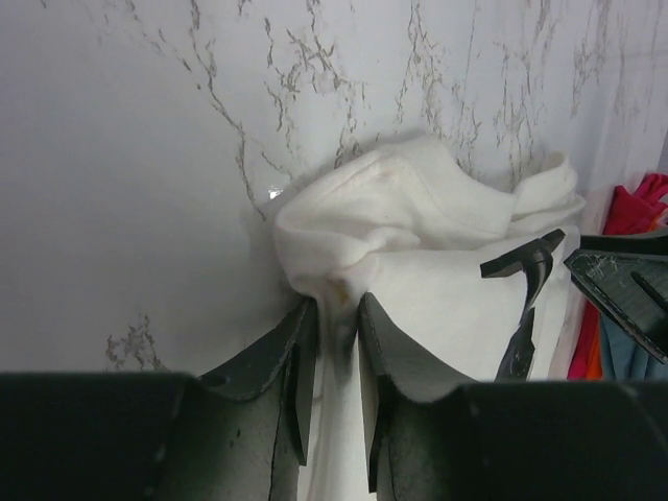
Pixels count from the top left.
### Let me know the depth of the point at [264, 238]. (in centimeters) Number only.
13.3

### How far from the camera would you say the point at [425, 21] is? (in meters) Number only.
0.162

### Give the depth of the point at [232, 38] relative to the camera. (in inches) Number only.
4.3

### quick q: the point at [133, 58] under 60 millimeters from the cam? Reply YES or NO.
NO

